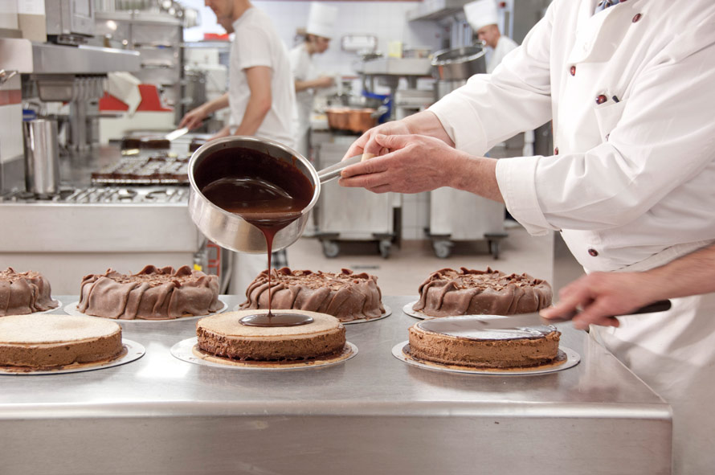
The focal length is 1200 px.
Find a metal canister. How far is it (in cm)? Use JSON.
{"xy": [42, 157], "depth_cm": 326.6}
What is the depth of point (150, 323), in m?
2.200
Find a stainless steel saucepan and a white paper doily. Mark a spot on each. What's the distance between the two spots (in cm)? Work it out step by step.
Stainless steel saucepan: at (234, 223), depth ≈ 200.6 cm
White paper doily: at (500, 372), depth ≈ 191.6 cm
Gap across the image ≈ 49.7 cm
Depth gap = 200.6 − 191.6 = 9.0 cm
Straight-line distance = √(gap across the image² + depth gap²) = √(49.7² + 9.0²) = 50.5 cm
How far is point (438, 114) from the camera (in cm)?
230.2
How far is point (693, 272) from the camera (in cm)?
185.4
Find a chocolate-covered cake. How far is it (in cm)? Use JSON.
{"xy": [482, 344], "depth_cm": 194.0}
